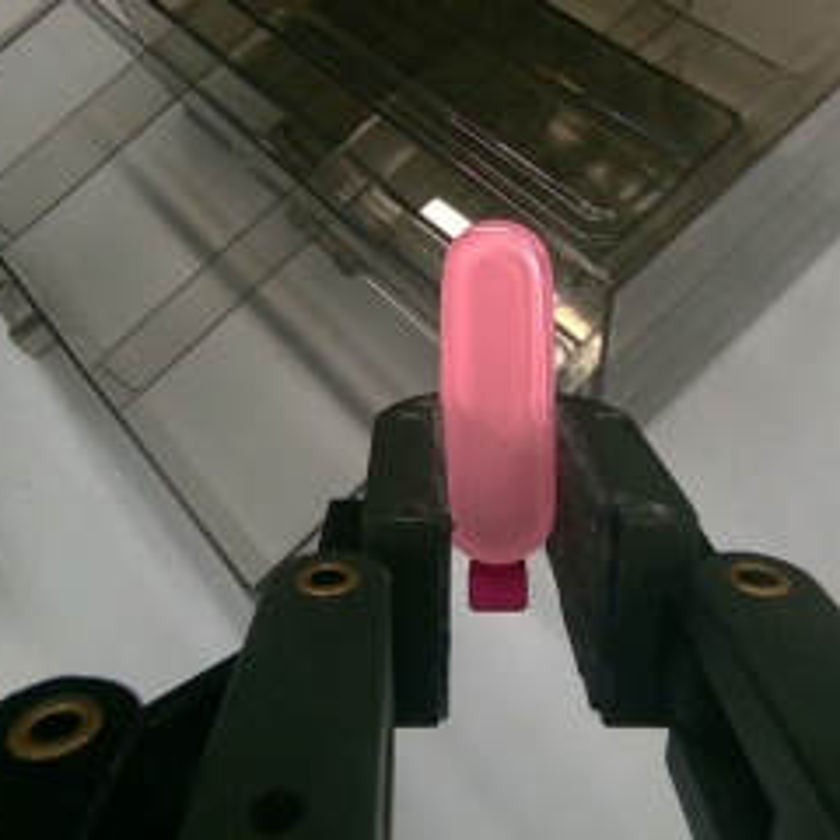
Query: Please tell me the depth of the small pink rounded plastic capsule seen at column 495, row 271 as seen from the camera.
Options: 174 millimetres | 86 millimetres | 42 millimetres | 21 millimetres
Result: 86 millimetres
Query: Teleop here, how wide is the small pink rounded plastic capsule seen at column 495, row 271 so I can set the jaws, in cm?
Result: 1.3 centimetres
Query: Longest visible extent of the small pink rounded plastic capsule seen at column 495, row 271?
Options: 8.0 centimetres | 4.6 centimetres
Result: 4.6 centimetres
